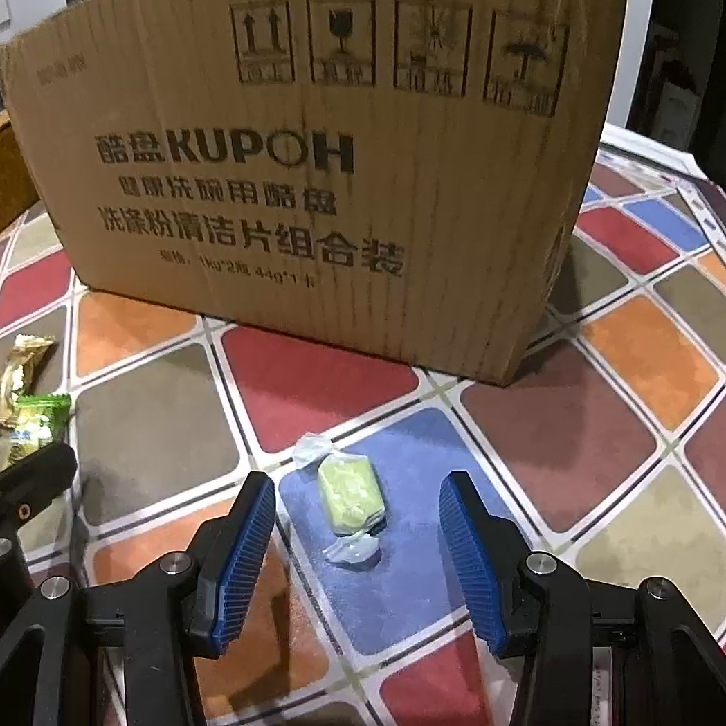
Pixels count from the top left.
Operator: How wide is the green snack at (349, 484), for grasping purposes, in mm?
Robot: 18 mm
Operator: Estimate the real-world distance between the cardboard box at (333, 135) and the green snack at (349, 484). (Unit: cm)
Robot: 10.3 cm
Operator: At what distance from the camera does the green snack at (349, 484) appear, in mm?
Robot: 131 mm
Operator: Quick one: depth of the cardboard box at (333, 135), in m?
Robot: 0.101 m
